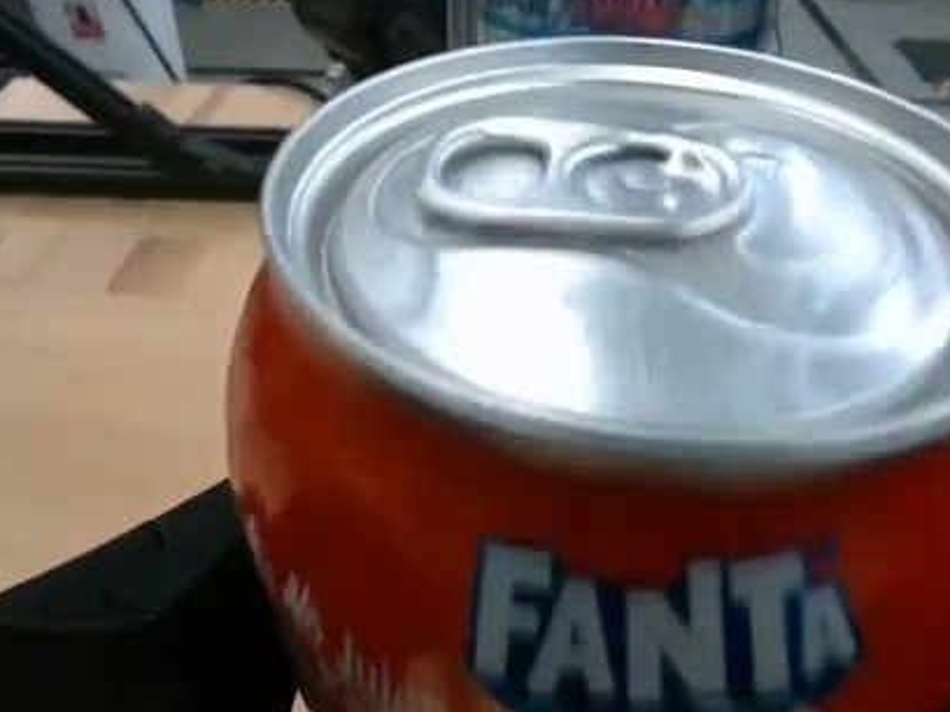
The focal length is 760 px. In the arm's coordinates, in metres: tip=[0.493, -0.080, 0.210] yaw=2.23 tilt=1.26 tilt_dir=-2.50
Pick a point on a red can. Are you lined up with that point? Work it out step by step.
Red can: pixel (709, 575)
Spot straight below the gripper: (544, 685)
Error right in the image: about 0.000 m
Error up in the image: about -0.047 m (measured parallel to the ground, though from here the point appears above the landing spot)
Image right, in the arm's axes = (cos(yaw), sin(yaw)) = (cos(2.23), sin(2.23)) = (-0.612, 0.790)
Image up, in the arm's axes = (-sin(yaw), cos(yaw)) = (-0.790, -0.612)
Move = error right * image right + error up * image up = 0.000 * (-0.612, 0.790) + (-0.047) * (-0.790, -0.612) = (0.037, 0.029) m
Goal = tip + move = (0.493, -0.080) + (0.037, 0.029) = (0.530, -0.051) m
Length of the move = sqrt(0.037^2 + 0.029^2) = 0.047 m
Lined up (within 0.02 m)? 0.047 >= 0.02, so no
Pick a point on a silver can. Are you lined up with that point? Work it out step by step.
Silver can: pixel (650, 245)
Spot straight below the gripper: (544, 685)
Error right in the image: about -0.001 m
Error up in the image: about -0.023 m (measured parallel to the ground, though from here the point appears above the landing spot)
Image right, in the arm's axes = (cos(yaw), sin(yaw)) = (cos(2.23), sin(2.23)) = (-0.612, 0.790)
Image up, in the arm's axes = (-sin(yaw), cos(yaw)) = (-0.790, -0.612)
Move = error right * image right + error up * image up = -0.001 * (-0.612, 0.790) + (-0.023) * (-0.790, -0.612) = (0.019, 0.013) m
Goal = tip + move = (0.493, -0.080) + (0.019, 0.013) = (0.512, -0.067) m
Length of the move = sqrt(0.019^2 + 0.013^2) = 0.023 m
Lined up (within 0.02 m)? 0.023 >= 0.02, so no
